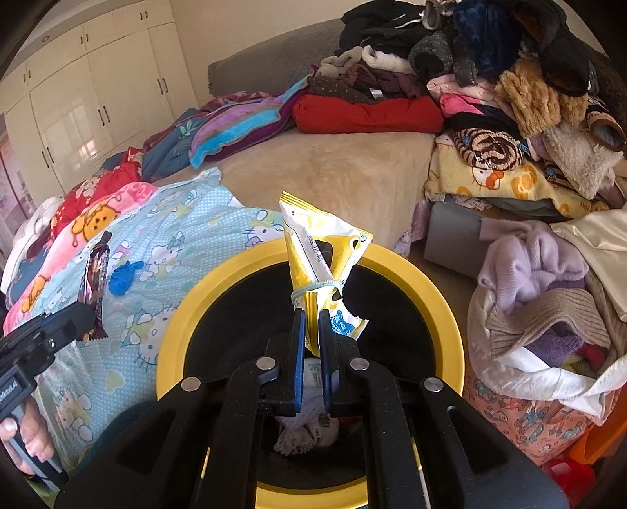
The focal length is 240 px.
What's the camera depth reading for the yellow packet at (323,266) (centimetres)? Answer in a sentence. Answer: The camera depth at the yellow packet at (323,266) is 14.6 centimeters.
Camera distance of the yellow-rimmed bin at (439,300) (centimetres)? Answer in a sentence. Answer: From where the picture was taken, the yellow-rimmed bin at (439,300) is about 19.1 centimeters away.
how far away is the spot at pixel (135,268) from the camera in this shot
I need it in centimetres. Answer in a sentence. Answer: The spot at pixel (135,268) sits 35.5 centimeters from the camera.
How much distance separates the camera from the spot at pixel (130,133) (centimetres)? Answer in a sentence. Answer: The spot at pixel (130,133) is at a depth of 189.8 centimeters.
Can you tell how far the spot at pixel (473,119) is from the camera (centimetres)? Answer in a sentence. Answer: The spot at pixel (473,119) appears at a camera distance of 48.5 centimeters.
